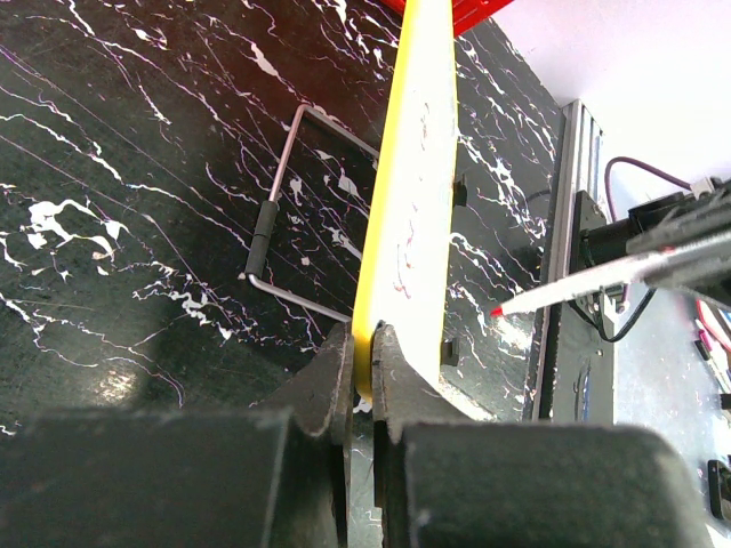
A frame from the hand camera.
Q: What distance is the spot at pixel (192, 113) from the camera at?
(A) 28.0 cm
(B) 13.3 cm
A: A
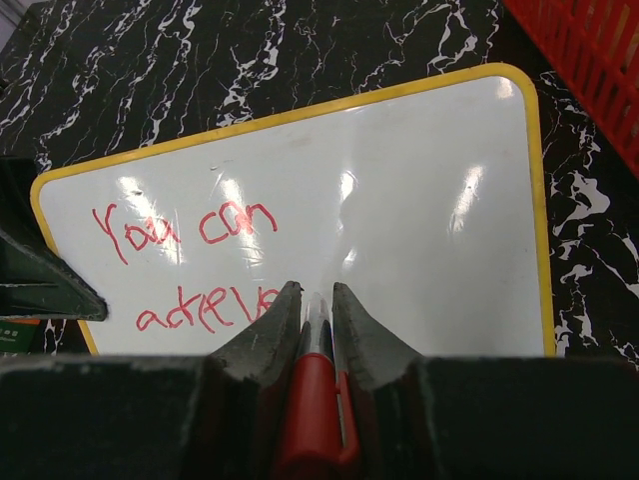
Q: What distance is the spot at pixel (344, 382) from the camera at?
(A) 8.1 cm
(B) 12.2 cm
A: A
